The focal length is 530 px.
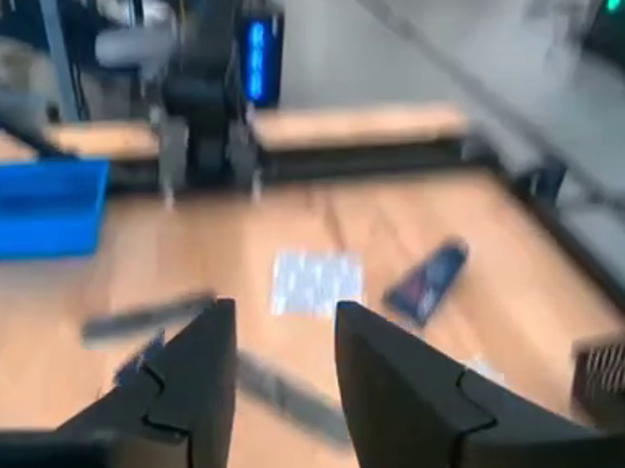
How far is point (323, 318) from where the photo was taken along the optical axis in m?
0.50

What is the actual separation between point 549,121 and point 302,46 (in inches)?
60.13

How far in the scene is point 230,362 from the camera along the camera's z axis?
0.292 feet

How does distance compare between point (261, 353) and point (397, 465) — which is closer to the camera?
point (397, 465)

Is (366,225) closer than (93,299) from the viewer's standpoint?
No

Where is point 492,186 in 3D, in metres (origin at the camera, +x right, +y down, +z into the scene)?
(0.223, -0.060, 0.706)

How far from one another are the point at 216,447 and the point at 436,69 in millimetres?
3414

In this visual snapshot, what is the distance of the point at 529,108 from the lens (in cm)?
294.1

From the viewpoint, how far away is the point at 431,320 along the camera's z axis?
1.690 feet

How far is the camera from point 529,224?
2.125 ft

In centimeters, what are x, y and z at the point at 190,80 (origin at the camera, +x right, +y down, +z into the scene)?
(-13.4, -16.7, 56.6)

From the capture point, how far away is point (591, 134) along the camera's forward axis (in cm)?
275.5

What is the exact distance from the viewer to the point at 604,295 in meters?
0.56

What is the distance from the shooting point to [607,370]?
45.0 cm

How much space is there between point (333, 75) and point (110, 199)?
265.4cm

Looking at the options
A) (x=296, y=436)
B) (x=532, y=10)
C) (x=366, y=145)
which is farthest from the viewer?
(x=532, y=10)

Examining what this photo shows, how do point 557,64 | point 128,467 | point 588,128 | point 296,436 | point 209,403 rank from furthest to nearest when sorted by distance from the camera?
point 557,64 → point 588,128 → point 296,436 → point 209,403 → point 128,467

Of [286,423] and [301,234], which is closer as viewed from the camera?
[286,423]

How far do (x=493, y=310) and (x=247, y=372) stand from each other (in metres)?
0.25

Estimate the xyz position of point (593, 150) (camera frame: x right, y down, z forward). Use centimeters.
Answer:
(127.2, -38.2, 262.0)

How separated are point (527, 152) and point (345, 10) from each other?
2.17 m

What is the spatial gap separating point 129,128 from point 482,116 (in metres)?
2.35

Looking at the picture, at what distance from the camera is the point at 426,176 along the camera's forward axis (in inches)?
28.08
